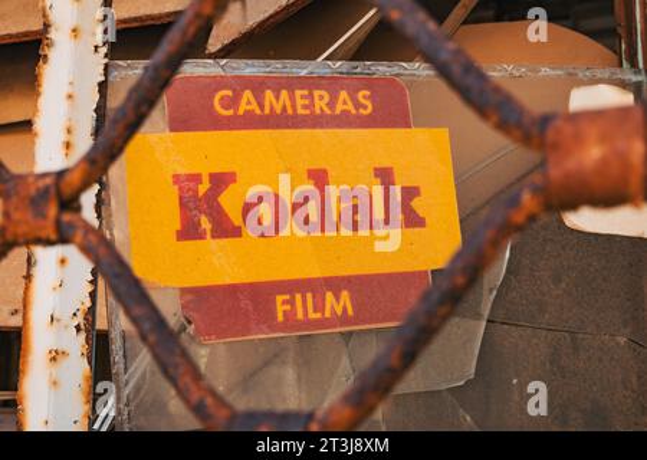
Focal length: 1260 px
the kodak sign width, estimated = 26 centimetres
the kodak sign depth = 98 centimetres
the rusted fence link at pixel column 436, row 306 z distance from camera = 56 centimetres
